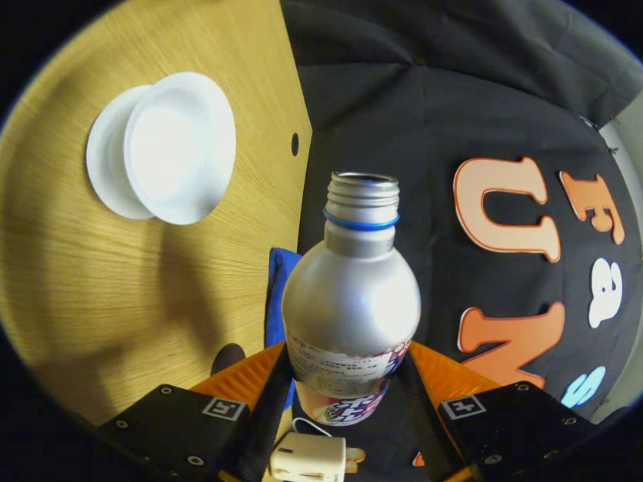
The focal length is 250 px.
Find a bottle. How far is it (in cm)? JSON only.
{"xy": [351, 300], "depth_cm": 7.9}
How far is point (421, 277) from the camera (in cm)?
47.2
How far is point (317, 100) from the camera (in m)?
0.60
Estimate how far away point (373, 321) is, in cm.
7.9
